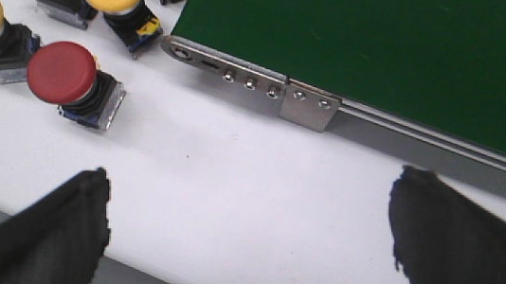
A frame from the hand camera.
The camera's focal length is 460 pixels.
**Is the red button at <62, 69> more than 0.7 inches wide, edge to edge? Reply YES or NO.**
YES

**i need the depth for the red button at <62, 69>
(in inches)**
10.4 inches

